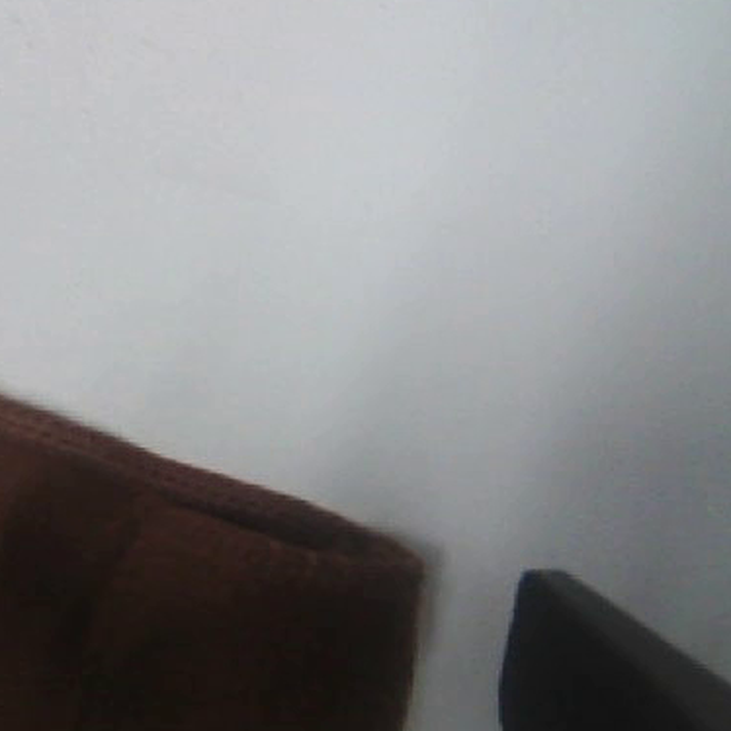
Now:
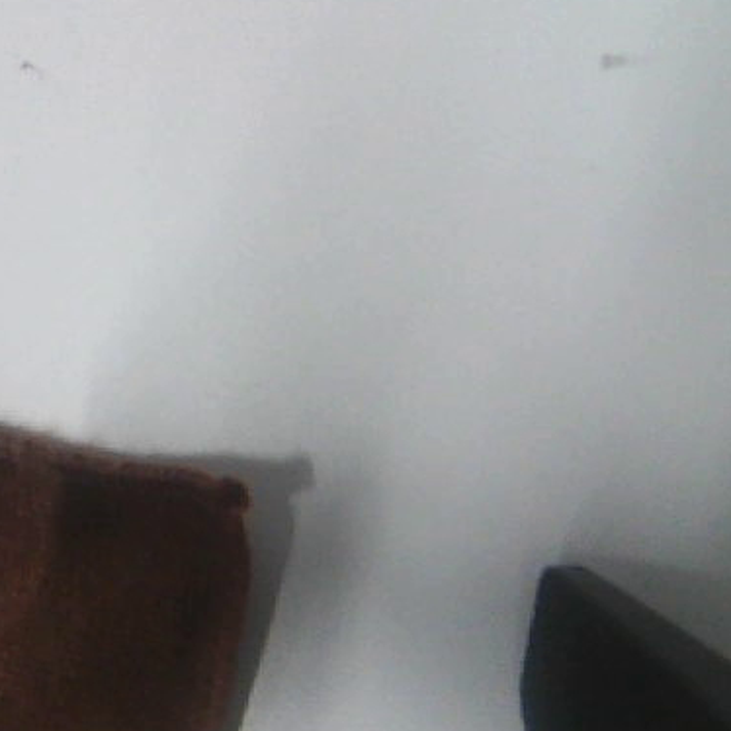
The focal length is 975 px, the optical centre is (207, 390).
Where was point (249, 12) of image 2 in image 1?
out of view
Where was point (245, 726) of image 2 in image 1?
out of view
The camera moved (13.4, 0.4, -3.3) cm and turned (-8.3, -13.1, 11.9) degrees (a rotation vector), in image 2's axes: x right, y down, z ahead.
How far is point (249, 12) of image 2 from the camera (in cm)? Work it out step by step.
Match in image 1: out of view, so can't triangulate
Depth by eye ≈ 13.7 cm
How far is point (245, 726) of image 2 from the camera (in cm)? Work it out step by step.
Match in image 1: out of view, so can't triangulate
Depth by eye ≈ 13.9 cm
